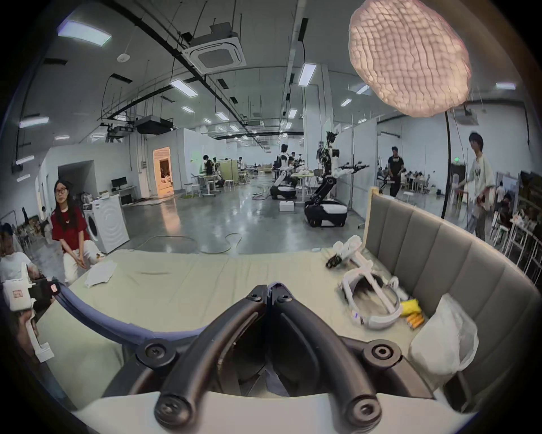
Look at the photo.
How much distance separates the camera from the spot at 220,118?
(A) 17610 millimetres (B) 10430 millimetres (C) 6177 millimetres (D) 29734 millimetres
C
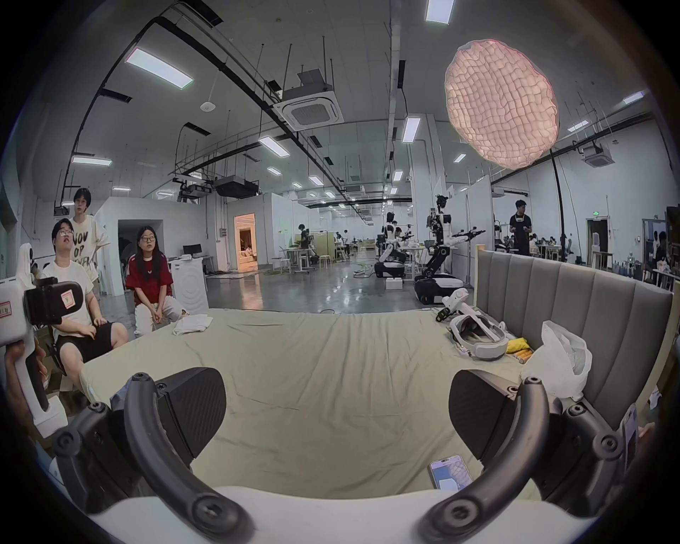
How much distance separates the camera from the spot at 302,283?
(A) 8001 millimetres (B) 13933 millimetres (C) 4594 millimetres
C
